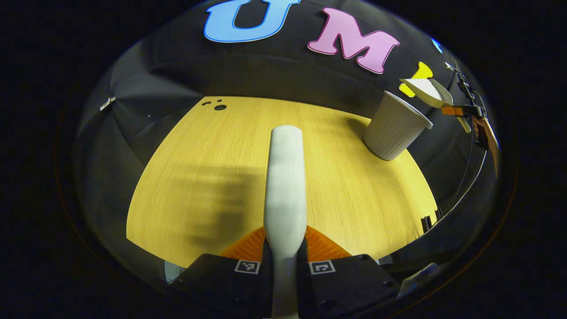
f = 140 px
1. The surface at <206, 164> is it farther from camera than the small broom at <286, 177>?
Yes
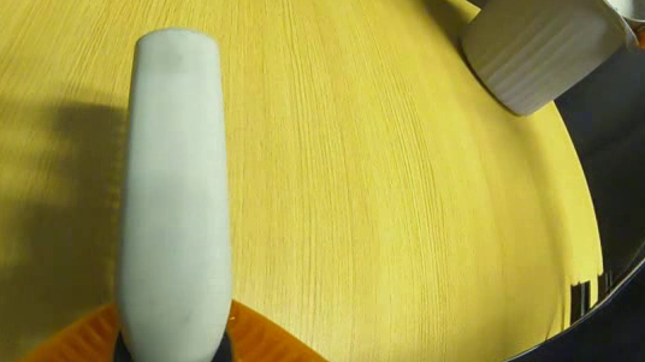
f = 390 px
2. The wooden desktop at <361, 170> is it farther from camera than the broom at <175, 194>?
Yes
